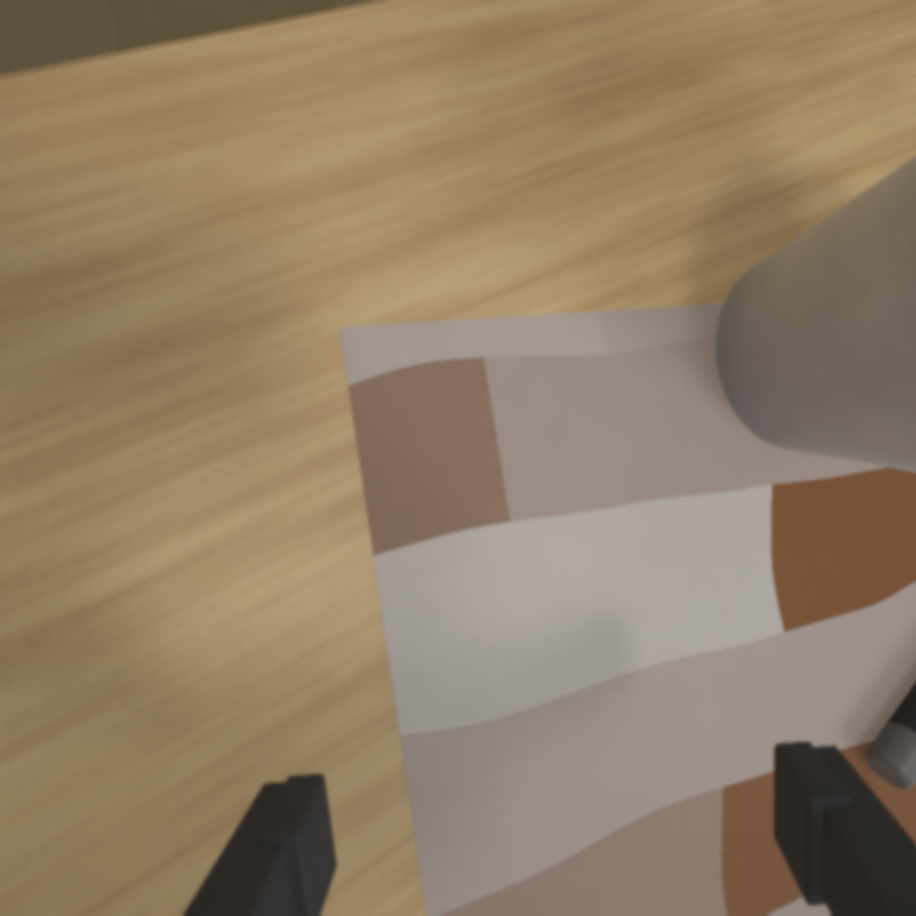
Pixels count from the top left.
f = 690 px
(1) How do I reposition the tool tip sideways and up or down so it's aimed at pixel (482, 843)? Give it in millimetres.
Solution: 16 millimeters left; 43 millimeters down
(2) Give the horizontal offset in the image from the fingertips to pixel (182, 774). Give it in millimetres.
Solution: 79 millimeters left
(3) Along the approach direction, how far must the gripper still advance to reach pixel (182, 774)? Give it in millimetres.
Solution: 22 millimeters
(4) What distance along the pointing axis separates the jaws from pixel (482, 843)? Give it in millimetres.
Solution: 42 millimeters
